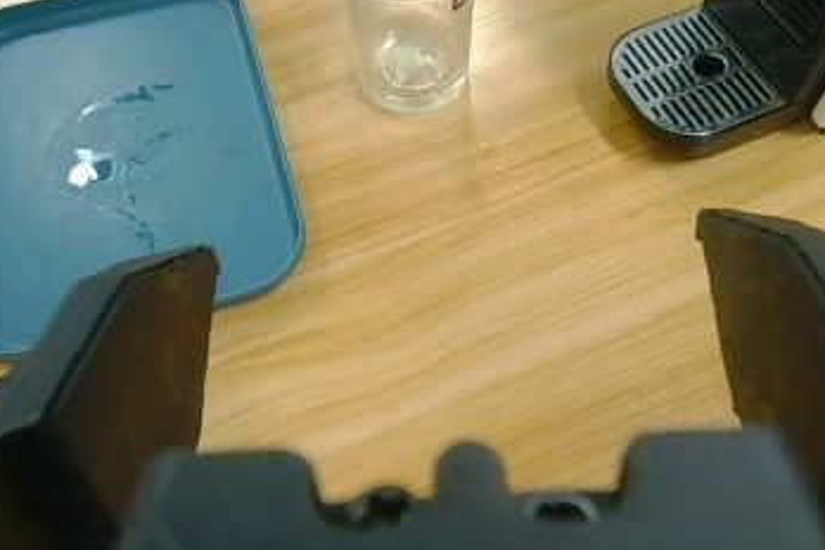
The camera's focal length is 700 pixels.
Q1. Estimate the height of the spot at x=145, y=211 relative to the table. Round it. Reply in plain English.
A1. The spot at x=145, y=211 is 0 centimetres above the table.

